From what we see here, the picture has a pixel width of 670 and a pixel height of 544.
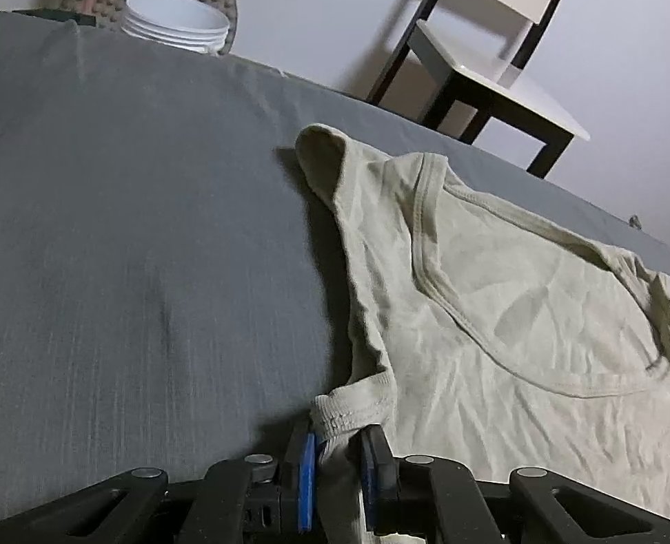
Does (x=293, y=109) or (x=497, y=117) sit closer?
(x=293, y=109)

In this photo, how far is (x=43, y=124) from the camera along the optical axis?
0.680 ft

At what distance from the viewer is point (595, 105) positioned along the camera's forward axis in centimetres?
158.3

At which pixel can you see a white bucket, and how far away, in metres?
[176, 23], 0.963 metres

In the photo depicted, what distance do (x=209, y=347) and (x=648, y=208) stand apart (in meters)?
2.275

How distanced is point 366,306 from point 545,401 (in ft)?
0.304

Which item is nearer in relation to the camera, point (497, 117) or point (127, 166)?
point (127, 166)

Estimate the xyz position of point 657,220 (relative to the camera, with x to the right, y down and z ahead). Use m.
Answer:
(1.444, -0.260, 1.992)

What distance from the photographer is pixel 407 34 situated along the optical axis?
4.244ft

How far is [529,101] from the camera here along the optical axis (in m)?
1.068

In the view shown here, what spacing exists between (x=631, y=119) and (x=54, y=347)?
1.988m

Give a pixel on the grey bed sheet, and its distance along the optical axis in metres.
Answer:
(65, 264), 0.162 metres

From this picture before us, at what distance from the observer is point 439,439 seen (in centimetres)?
17.4

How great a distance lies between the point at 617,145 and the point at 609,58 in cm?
37.1

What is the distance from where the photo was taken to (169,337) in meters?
0.163

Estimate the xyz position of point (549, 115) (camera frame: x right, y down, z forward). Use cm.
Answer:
(49.0, -36.9, 108.5)

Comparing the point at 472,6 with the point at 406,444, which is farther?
the point at 472,6

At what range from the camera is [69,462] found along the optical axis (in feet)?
0.391

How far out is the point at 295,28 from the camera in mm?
1370
